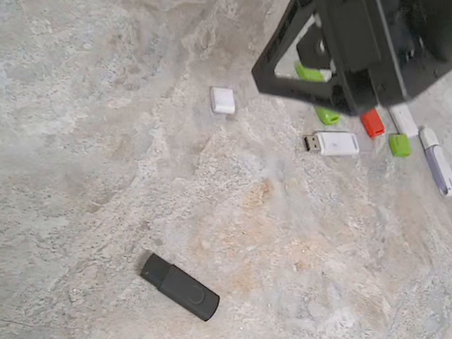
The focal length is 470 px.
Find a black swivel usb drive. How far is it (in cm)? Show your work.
Location: (181, 286)
Edge pixels: (143, 262), (215, 311)
Span in the image = sqrt((215 - 143)^2 + (311 - 262)^2) = 87 px
Physical span ≈ 5.4 cm
Depth = focal length * physical span / span in the image = 470 * 5.4 / 87 = 29.2 cm
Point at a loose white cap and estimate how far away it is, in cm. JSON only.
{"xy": [222, 101], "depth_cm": 35.5}
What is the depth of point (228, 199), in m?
0.336
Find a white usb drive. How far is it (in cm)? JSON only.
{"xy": [334, 145], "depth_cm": 39.2}
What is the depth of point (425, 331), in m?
0.386
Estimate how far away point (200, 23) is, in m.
0.370
